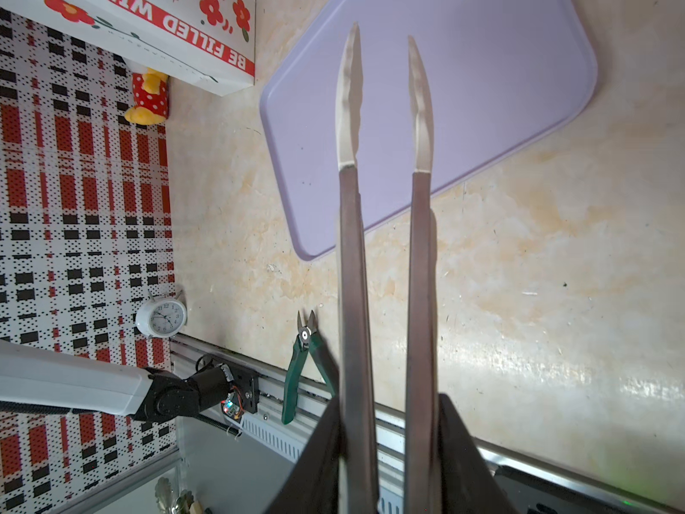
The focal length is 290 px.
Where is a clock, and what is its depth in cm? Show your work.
Position in the image: (163, 313)
Edge pixels: (161, 297), (161, 337)
Size in pixels = 337 - 297 = 40 px
Physical size ≈ 8.4 cm
Distance = focal length × physical size / size in pixels = 290 × 8.4 / 40 = 60.9 cm
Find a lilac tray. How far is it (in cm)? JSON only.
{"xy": [508, 58], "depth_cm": 24.9}
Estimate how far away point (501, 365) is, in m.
0.268
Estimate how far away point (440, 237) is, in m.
0.297
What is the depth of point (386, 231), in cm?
33.4
